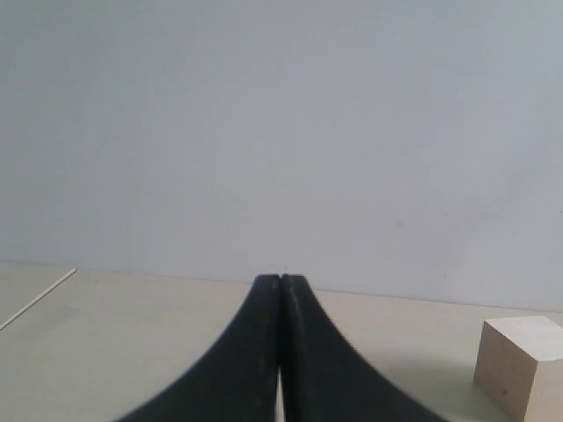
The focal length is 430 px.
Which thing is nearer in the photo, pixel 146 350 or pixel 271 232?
pixel 146 350

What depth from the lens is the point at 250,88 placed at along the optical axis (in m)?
0.638

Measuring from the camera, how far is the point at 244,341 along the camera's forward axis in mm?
82

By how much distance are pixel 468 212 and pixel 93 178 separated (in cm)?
58.5

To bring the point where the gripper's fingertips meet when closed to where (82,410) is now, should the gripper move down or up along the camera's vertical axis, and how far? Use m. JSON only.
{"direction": "down", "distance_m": 0.182}

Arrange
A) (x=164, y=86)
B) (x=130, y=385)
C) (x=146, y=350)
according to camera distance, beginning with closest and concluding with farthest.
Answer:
1. (x=130, y=385)
2. (x=146, y=350)
3. (x=164, y=86)

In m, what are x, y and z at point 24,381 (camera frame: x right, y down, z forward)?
(-0.268, 0.200, 0.459)

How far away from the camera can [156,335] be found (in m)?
0.557

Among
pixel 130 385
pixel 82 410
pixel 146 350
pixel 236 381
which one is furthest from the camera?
pixel 146 350

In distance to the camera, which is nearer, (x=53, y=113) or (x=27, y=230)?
(x=53, y=113)

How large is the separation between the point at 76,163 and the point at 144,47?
21.6cm

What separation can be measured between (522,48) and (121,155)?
0.600 m

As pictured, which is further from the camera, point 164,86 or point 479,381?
point 164,86

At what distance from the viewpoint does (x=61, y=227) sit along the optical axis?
2.371 ft

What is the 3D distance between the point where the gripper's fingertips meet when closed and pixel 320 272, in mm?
596

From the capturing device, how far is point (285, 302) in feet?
0.323

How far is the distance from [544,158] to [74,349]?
676mm

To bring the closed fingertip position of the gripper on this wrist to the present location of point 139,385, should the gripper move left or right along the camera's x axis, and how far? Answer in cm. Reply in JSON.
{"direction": "left", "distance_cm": 15.1}

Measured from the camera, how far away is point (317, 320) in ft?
0.297

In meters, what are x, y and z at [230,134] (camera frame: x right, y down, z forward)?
(-0.076, -0.087, 0.659)

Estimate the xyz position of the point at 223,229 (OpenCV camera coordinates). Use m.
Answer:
(-0.092, 0.061, 0.699)

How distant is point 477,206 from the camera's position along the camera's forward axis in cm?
65.5

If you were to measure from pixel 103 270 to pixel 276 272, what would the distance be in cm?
29.3

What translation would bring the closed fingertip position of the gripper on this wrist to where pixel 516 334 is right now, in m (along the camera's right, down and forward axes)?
(0.249, 0.120, 0.344)

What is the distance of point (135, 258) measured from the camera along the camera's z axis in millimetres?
726

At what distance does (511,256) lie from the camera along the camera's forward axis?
67.0 centimetres

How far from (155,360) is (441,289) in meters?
0.445
